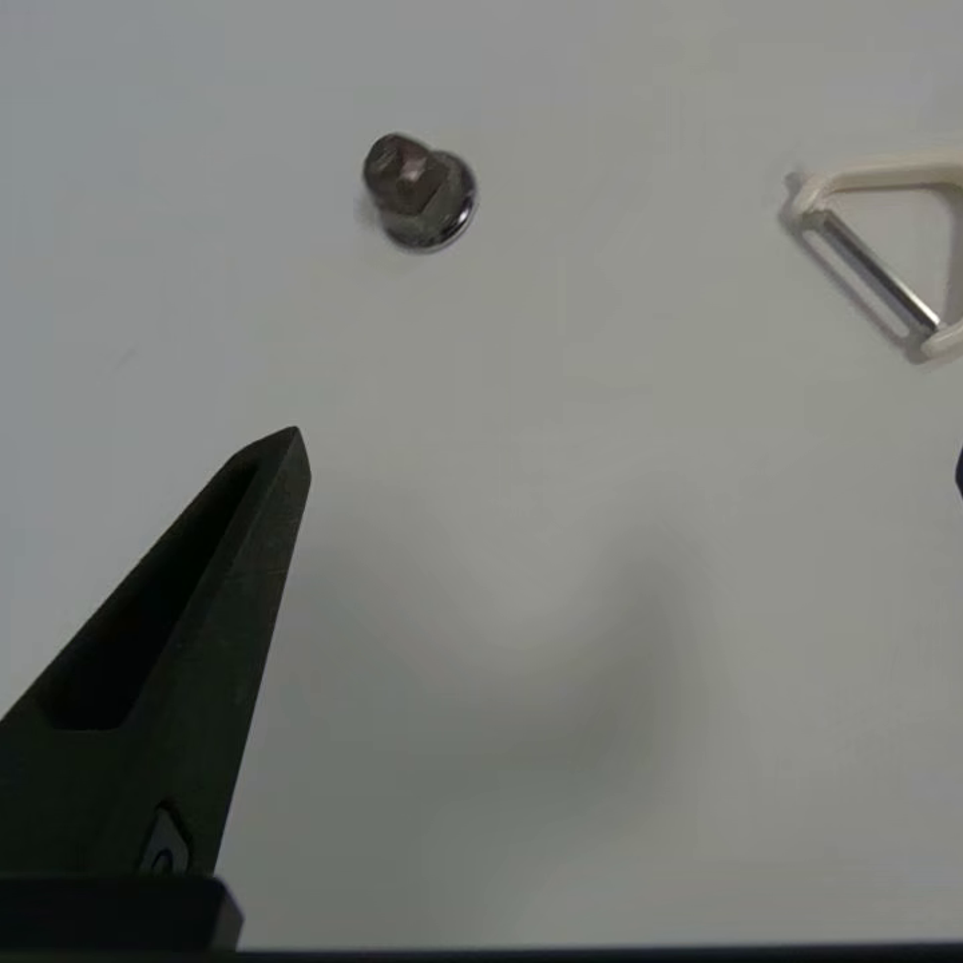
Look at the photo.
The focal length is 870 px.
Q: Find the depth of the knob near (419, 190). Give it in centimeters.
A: 27.2 cm
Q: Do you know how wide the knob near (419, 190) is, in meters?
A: 0.037 m
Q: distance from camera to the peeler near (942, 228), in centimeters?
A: 24.8 cm
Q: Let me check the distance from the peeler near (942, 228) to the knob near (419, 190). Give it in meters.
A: 0.158 m
